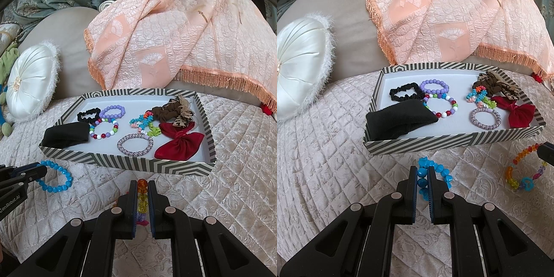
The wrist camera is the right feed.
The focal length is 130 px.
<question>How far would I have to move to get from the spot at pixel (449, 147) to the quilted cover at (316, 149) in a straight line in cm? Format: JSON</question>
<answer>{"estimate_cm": 25.3}</answer>
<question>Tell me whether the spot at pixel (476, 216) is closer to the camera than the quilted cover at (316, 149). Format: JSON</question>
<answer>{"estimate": true}</answer>
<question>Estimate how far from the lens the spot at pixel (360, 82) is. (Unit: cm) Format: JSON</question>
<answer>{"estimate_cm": 34.7}</answer>
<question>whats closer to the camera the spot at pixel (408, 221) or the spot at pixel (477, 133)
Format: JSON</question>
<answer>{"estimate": "spot at pixel (408, 221)"}</answer>
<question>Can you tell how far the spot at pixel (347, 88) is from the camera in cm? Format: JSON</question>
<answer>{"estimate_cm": 32.9}</answer>
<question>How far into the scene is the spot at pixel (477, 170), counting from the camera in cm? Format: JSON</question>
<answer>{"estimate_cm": 16.7}</answer>
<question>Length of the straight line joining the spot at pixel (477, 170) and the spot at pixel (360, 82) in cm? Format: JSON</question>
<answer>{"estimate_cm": 37.8}</answer>
